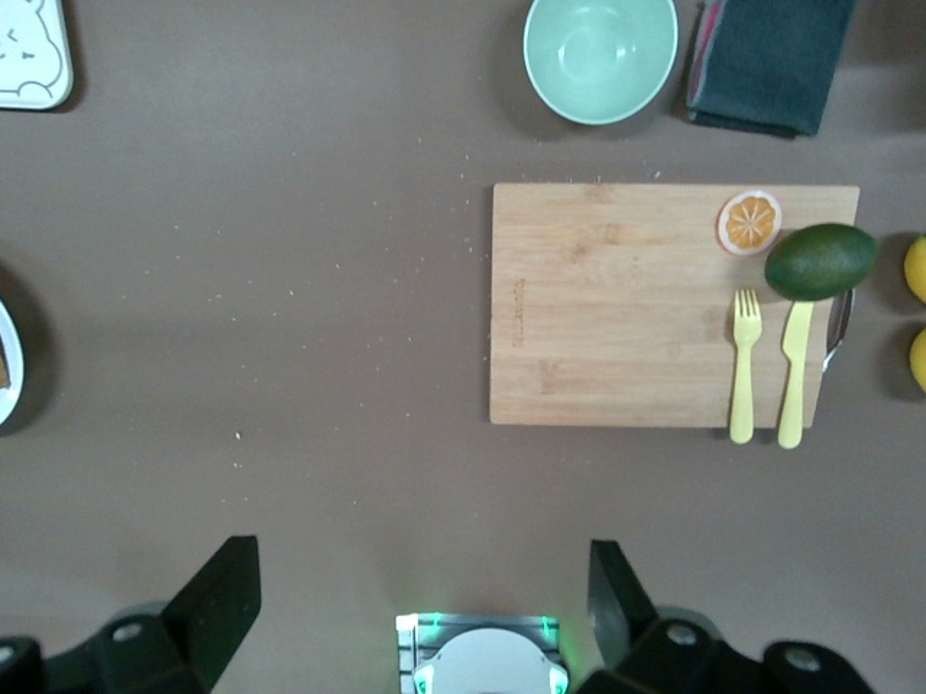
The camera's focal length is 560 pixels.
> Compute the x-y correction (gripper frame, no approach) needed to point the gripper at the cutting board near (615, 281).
right 15.4 centimetres, then up 8.1 centimetres
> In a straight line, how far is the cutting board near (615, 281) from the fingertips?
~41.1 centimetres
